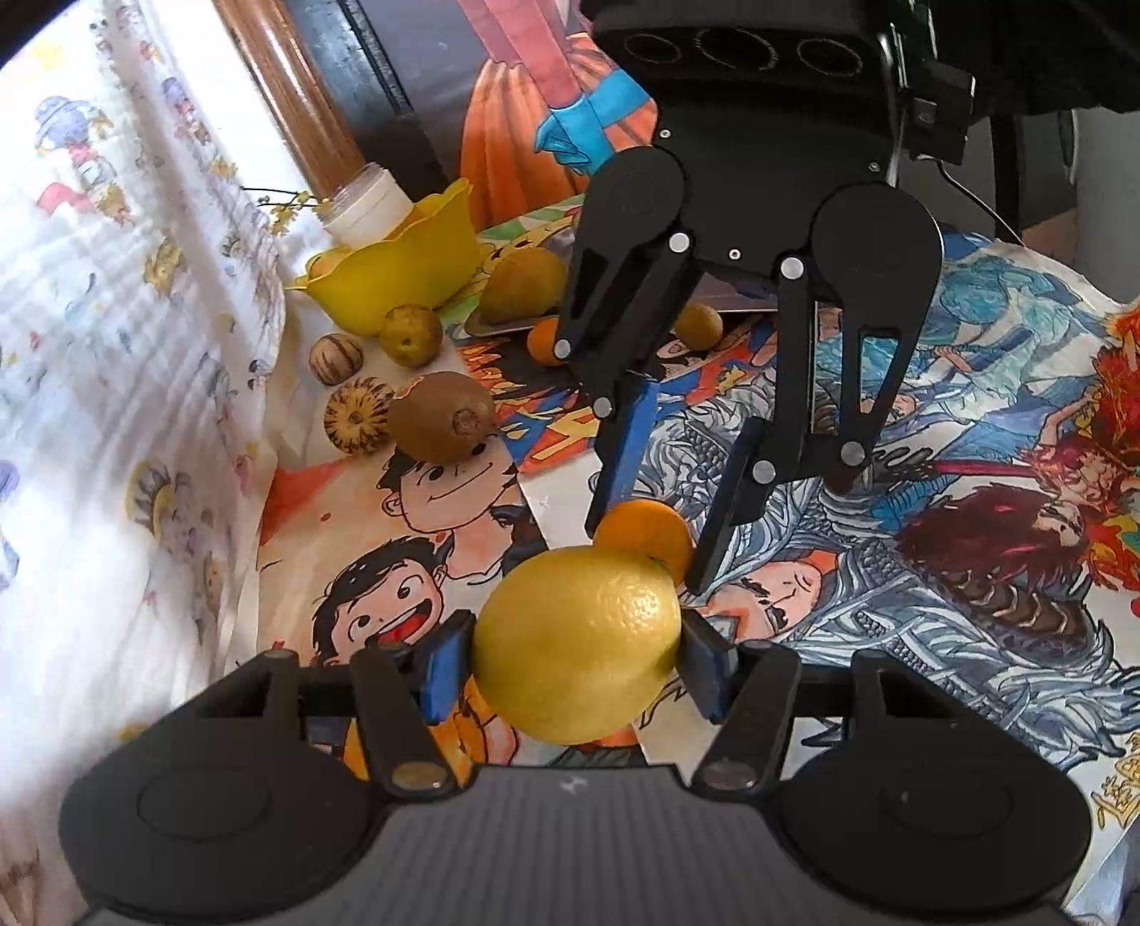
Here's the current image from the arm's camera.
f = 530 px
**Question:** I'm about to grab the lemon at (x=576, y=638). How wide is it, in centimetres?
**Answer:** 5.4

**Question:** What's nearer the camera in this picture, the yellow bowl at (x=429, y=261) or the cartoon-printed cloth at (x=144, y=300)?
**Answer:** cartoon-printed cloth

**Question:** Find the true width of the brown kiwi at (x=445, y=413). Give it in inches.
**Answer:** 2.1

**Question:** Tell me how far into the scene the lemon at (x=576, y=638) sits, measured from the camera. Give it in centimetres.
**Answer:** 12.7

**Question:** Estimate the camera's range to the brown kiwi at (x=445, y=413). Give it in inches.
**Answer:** 10.3

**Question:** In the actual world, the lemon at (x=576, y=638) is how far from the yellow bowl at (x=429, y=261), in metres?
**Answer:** 0.422

